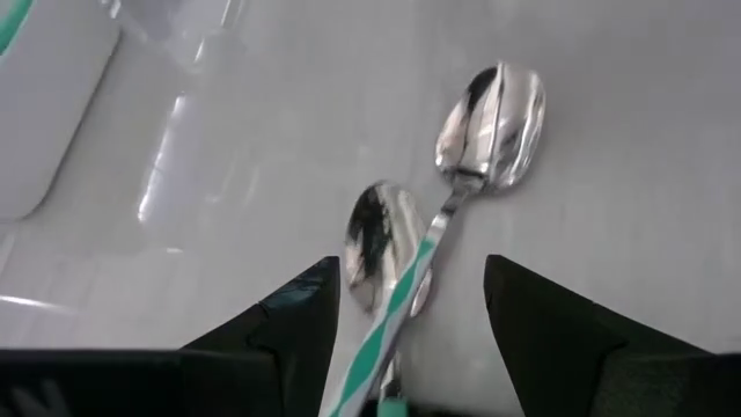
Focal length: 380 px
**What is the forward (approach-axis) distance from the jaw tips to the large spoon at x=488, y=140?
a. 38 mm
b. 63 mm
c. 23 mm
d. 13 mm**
b.

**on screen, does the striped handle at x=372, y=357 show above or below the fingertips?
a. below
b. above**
a.

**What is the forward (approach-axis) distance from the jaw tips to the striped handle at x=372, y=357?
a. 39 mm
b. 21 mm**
b.

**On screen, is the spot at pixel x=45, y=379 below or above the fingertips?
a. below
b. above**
a.

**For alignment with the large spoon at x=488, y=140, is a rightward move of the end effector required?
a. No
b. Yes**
b.

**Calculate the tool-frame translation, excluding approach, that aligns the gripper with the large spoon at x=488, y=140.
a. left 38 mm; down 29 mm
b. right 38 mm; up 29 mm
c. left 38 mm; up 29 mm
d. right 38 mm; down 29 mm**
b.

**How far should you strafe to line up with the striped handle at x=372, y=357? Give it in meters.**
Left 0.011 m

